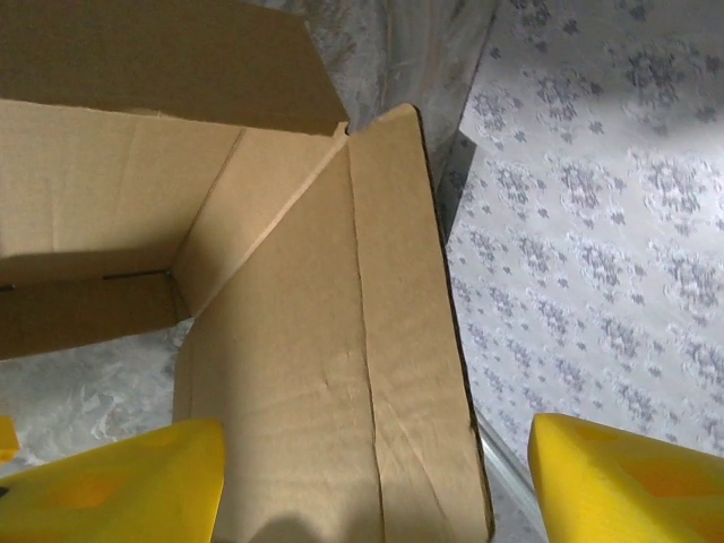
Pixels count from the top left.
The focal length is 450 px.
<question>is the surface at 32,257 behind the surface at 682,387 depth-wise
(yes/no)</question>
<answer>No</answer>
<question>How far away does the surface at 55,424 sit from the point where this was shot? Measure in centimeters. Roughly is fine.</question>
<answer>Looks like 49 cm.</answer>
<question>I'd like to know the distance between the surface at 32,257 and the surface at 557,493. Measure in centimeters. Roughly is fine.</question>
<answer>Around 34 cm.</answer>
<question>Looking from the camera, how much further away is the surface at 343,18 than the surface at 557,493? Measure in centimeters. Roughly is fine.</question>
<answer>Looks like 25 cm.</answer>
